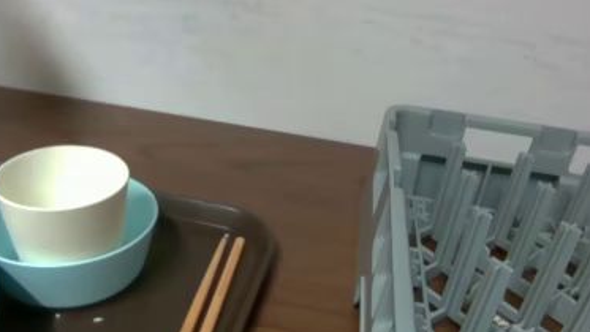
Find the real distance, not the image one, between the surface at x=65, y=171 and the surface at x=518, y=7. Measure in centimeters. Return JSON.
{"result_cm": 46.1}

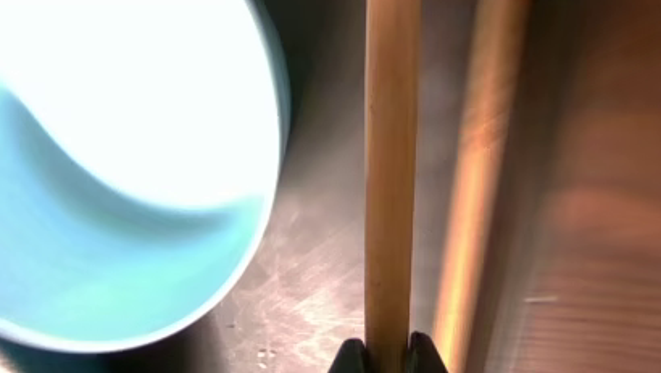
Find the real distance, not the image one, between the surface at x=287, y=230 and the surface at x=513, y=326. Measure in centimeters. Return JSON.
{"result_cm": 8.4}

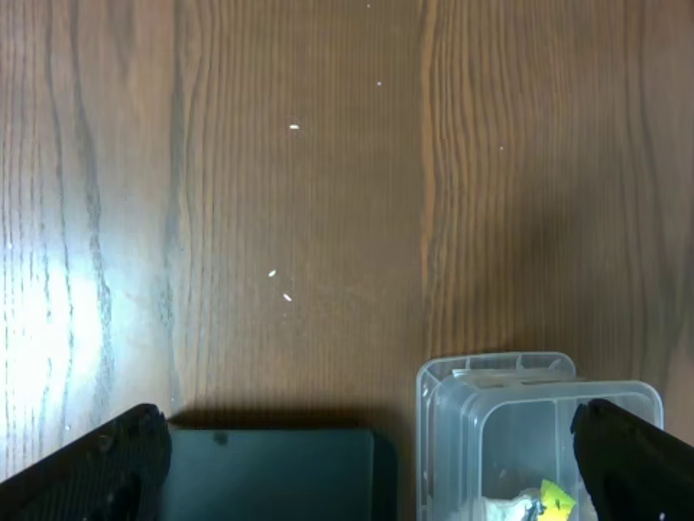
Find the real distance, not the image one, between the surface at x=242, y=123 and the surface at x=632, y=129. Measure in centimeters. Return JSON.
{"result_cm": 35.1}

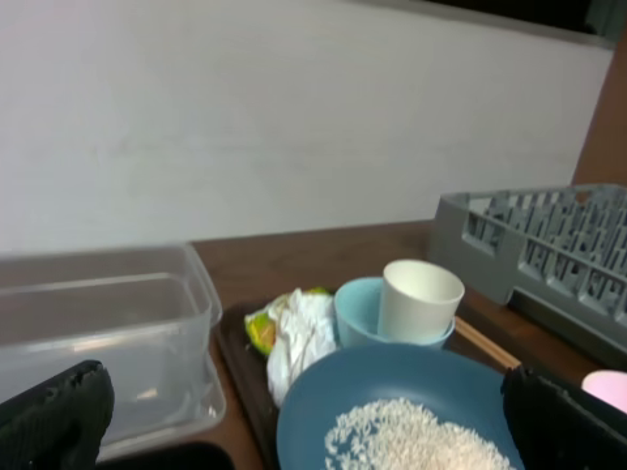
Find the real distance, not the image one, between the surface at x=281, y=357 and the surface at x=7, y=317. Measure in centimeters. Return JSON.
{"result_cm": 23.0}

